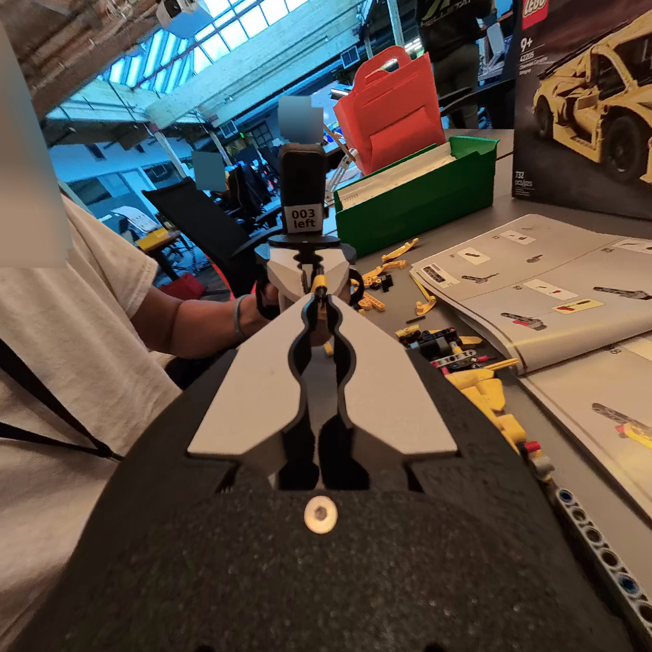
(1) Distance of pixel (x=530, y=75) from the lens?
1. 366 mm 2. 726 mm 3. 1438 mm
Solution: 1. 366 mm
(2) Which of pixel (x=173, y=211) or pixel (x=446, y=199) is the shorter distance from the camera?
1. pixel (x=446, y=199) 2. pixel (x=173, y=211)
Solution: 1. pixel (x=446, y=199)
(3) how far is it pixel (x=114, y=13) to pixel (x=446, y=199)
1. 2560 mm 2. 26893 mm 3. 12279 mm 4. 5606 mm
Solution: 4. 5606 mm
(4) Estimate the true distance between pixel (x=271, y=179) and pixel (x=412, y=627).
1. 5677 mm 2. 3468 mm
Solution: 1. 5677 mm
